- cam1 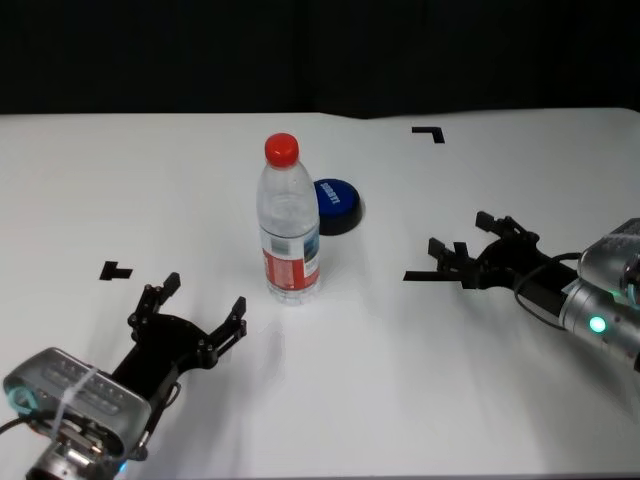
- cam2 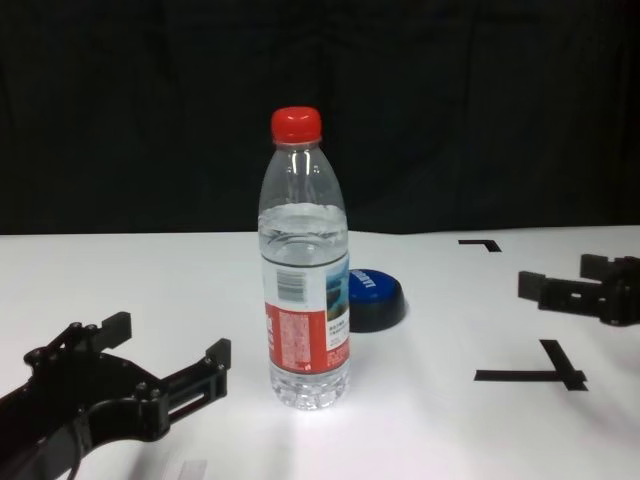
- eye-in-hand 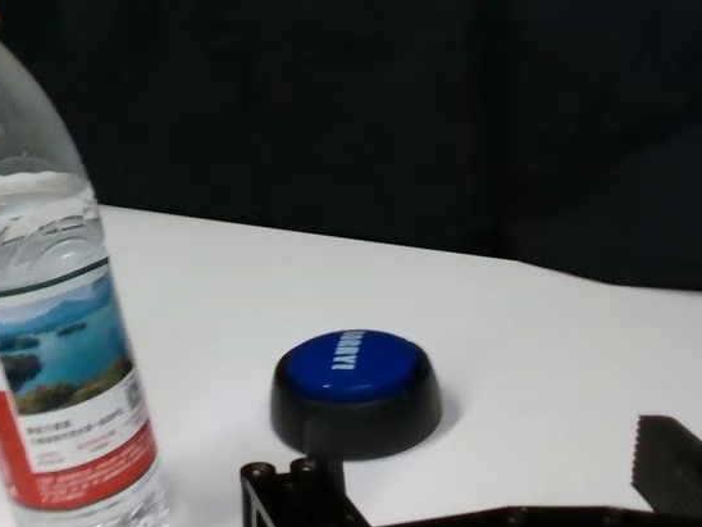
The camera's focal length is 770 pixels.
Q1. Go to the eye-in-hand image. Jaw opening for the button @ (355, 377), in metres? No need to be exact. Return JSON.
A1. {"result_m": 0.08}

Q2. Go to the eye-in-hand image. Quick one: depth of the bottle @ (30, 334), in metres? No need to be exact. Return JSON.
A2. {"result_m": 0.26}

